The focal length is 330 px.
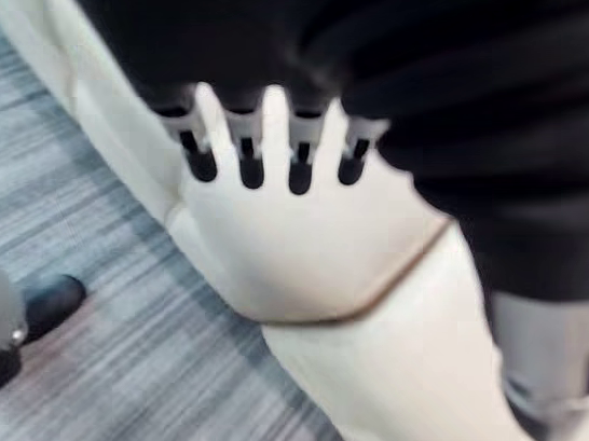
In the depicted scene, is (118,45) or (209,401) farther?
(209,401)

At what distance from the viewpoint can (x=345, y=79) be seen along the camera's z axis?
0.223 feet

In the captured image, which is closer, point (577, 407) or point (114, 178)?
point (577, 407)

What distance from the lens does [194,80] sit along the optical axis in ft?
0.269

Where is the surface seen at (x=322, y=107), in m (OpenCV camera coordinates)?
(0.008, -0.035, 0.104)

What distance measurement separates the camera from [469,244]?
0.200 ft

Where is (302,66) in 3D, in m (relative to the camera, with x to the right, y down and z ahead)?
(0.002, -0.033, 0.072)

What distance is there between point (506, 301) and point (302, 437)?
0.689 metres

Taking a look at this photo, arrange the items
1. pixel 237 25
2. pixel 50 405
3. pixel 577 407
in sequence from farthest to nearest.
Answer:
pixel 50 405 → pixel 577 407 → pixel 237 25

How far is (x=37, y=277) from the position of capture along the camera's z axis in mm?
522

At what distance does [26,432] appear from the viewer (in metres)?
0.460

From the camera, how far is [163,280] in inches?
23.50

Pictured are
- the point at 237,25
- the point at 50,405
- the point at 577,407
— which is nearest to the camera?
the point at 237,25

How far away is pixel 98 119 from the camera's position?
1.598ft

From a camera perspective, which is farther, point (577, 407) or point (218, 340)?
point (218, 340)

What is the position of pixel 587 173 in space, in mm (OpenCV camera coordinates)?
(54, -9, 62)

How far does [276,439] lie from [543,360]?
0.661 meters

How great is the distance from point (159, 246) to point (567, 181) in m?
0.639

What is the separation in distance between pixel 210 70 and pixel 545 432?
0.503 ft

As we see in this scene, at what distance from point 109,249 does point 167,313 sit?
15.2 cm

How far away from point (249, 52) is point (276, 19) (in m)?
0.011

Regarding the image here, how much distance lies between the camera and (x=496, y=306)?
6.7 centimetres

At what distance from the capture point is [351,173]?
171mm
